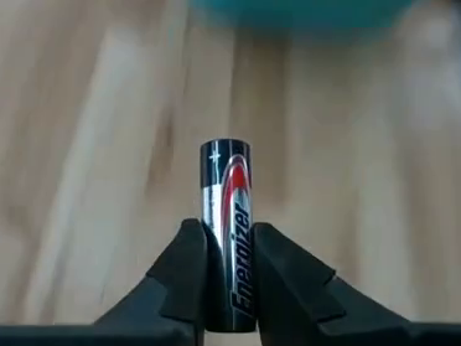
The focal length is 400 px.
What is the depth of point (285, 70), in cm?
29.0
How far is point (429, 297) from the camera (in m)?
0.241
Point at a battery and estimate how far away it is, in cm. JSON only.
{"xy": [231, 318], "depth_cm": 8.9}
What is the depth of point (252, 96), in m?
0.270
